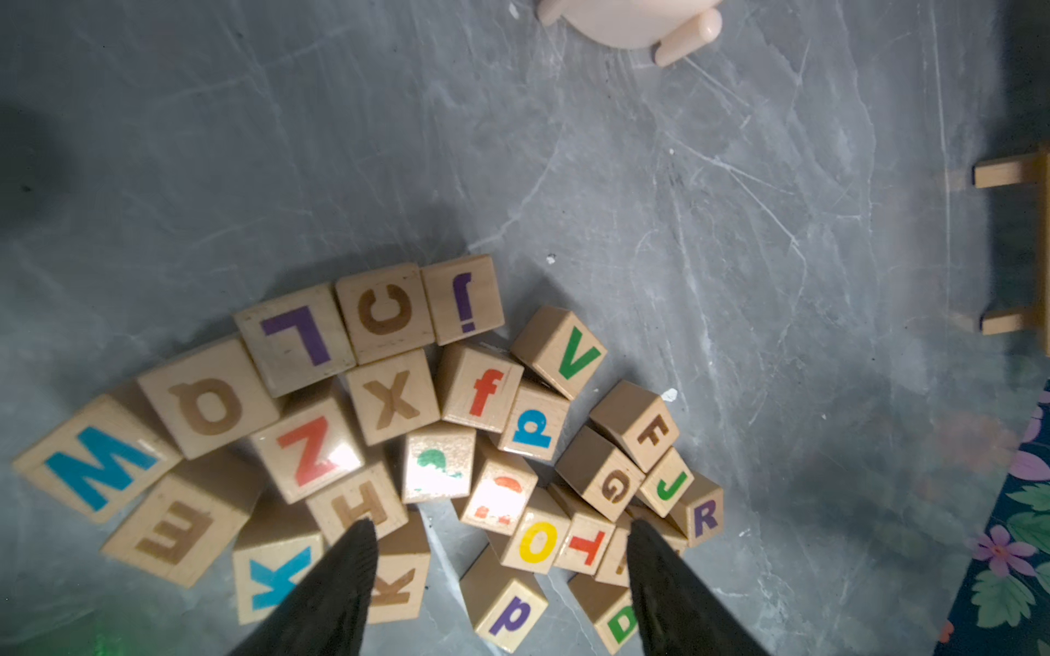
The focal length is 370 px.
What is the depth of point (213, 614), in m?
0.156
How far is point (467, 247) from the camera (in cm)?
17.1
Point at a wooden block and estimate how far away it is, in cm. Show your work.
Pixel: (293, 331)
Edges: (280, 297), (314, 381)
Span in pixels = sqrt((314 - 280)**2 + (381 - 297)**2) = 91 px
True span ~ 2.9 cm
Depth = focal length * true span / span in pixels = 370 * 2.9 / 91 = 11.8 cm
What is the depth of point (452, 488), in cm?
15.6
